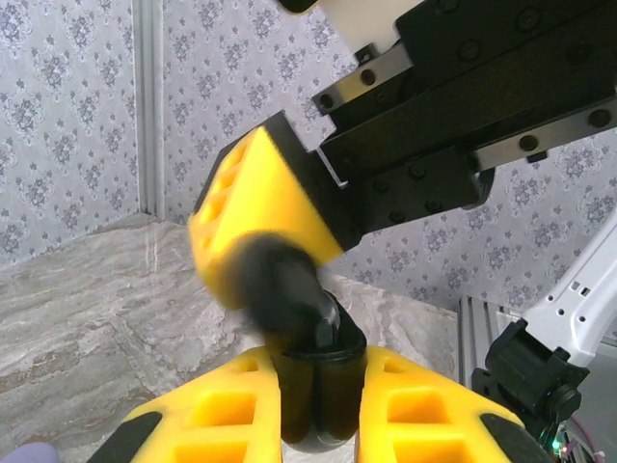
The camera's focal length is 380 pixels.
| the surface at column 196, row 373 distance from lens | 474 mm |
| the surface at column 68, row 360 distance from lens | 460 mm |
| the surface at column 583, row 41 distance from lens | 101 mm |
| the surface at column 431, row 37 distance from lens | 114 mm |
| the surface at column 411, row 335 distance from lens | 610 mm |
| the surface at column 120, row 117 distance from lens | 771 mm |
